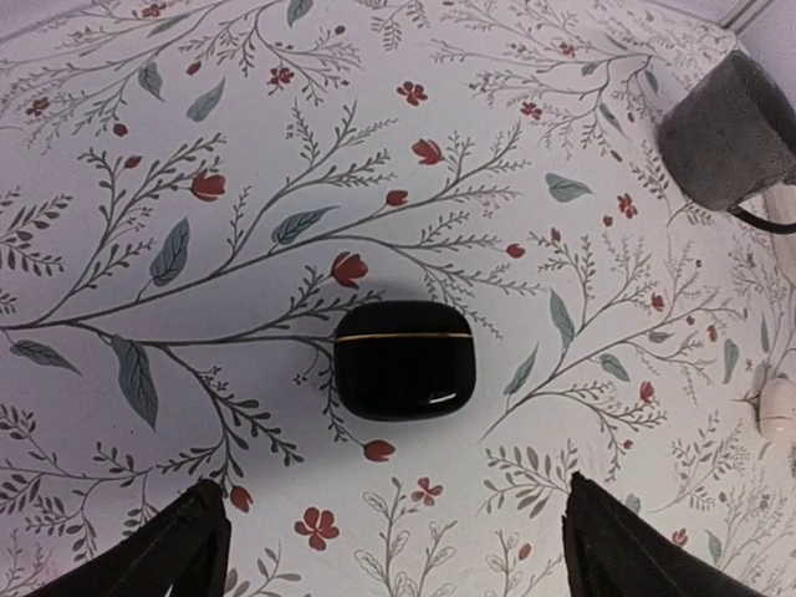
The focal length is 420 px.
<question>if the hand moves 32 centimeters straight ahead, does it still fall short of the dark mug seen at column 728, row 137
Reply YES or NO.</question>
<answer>NO</answer>
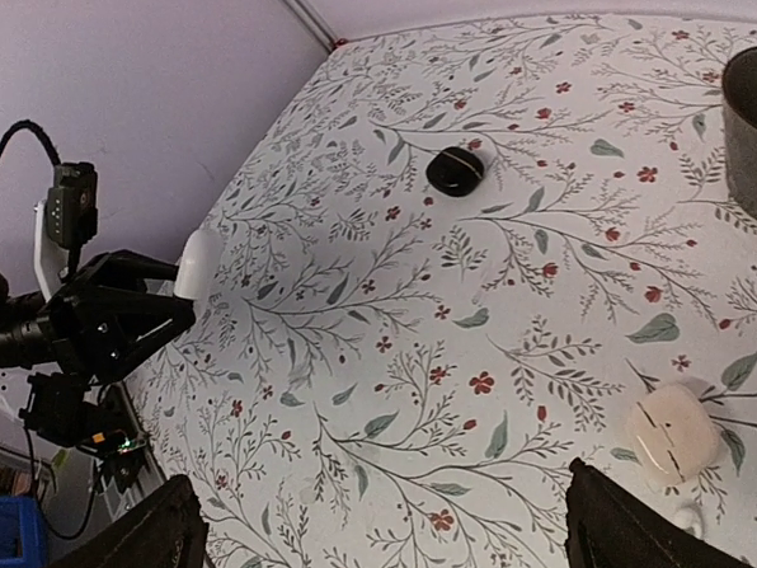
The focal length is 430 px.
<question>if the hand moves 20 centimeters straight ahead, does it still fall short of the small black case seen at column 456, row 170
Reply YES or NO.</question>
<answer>YES</answer>
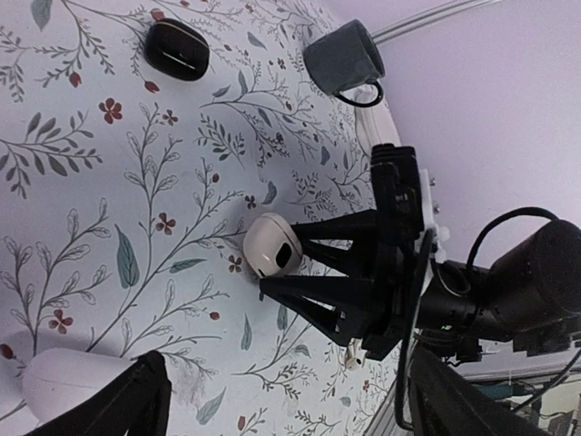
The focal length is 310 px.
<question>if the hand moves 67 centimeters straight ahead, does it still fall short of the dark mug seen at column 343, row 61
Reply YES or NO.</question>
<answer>NO</answer>
